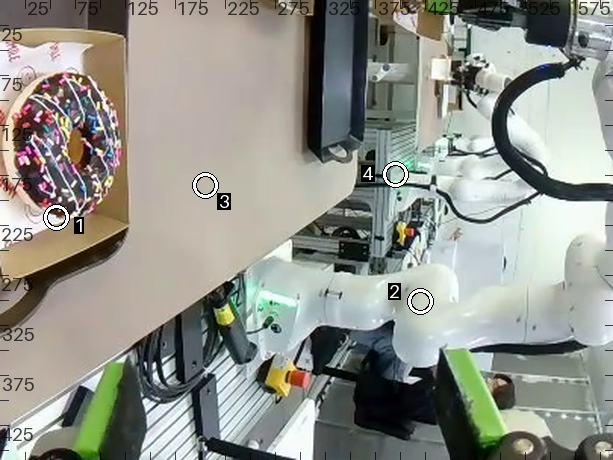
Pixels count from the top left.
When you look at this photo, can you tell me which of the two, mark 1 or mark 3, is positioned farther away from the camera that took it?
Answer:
That would be mark 3.
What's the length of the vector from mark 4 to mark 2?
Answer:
Approximately 1.851 meters.
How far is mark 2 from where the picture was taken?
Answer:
Close to 1.010 meters.
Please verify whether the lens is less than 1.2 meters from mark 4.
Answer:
No.
